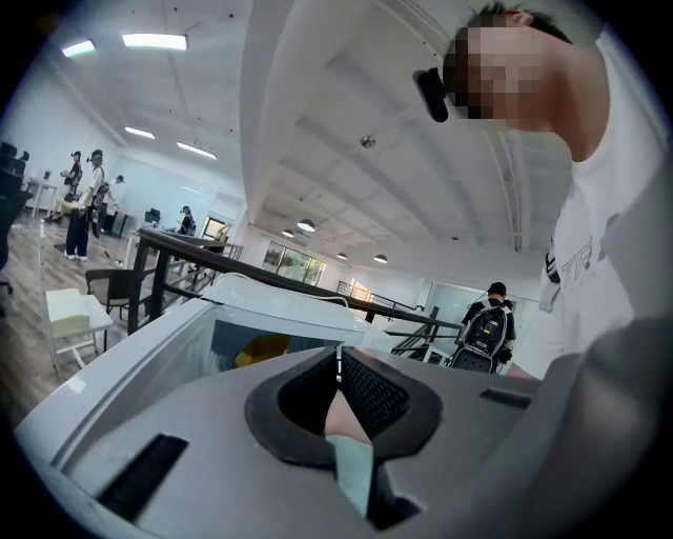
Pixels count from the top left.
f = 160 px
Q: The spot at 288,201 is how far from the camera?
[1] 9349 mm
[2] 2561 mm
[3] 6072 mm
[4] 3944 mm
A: [3] 6072 mm
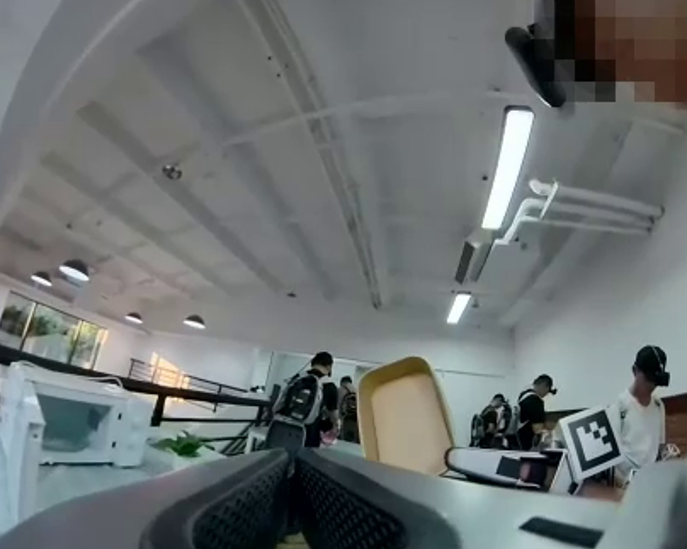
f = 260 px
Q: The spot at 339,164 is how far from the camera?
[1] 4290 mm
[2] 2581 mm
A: [2] 2581 mm
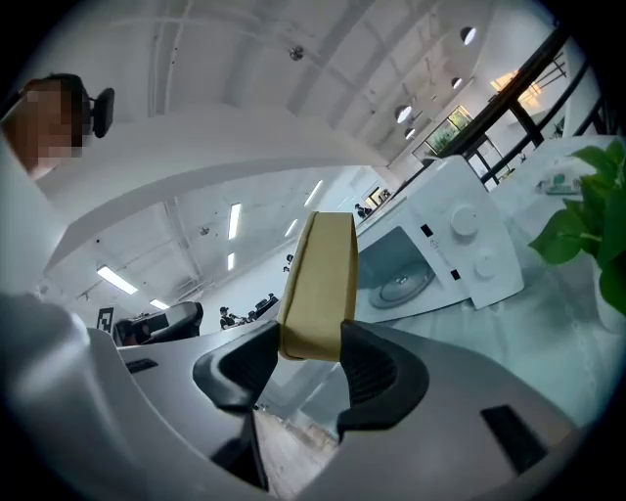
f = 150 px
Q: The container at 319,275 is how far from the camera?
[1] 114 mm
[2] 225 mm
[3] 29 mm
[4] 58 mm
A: [1] 114 mm
